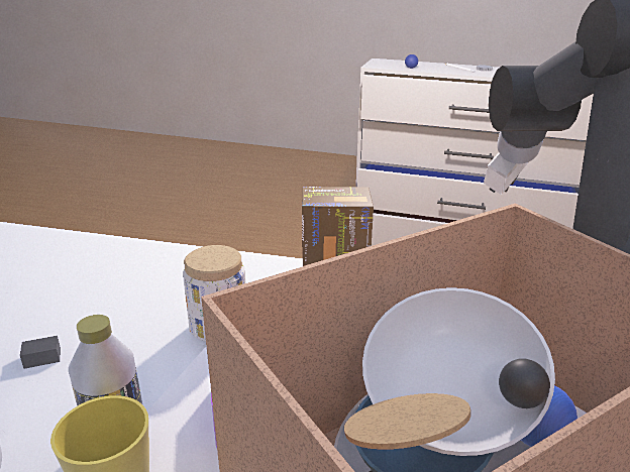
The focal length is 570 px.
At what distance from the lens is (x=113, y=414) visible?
0.54 meters

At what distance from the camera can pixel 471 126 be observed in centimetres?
174.8

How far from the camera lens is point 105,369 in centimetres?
54.9

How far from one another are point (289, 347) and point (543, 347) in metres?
0.23

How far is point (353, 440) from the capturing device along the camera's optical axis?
40.3cm

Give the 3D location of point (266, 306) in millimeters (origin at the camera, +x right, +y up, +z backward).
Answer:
(-43, -62, -509)

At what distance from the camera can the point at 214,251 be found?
0.77m

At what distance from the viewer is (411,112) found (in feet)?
5.86

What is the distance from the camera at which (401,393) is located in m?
0.50

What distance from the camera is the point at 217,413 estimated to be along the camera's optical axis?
1.710ft

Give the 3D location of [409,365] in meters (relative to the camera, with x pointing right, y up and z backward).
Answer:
(0.087, -0.120, -0.525)

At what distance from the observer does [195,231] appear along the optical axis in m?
2.50

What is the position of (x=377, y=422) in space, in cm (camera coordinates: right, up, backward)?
(4.7, -14.0, -42.6)

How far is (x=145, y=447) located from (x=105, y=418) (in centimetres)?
6.1
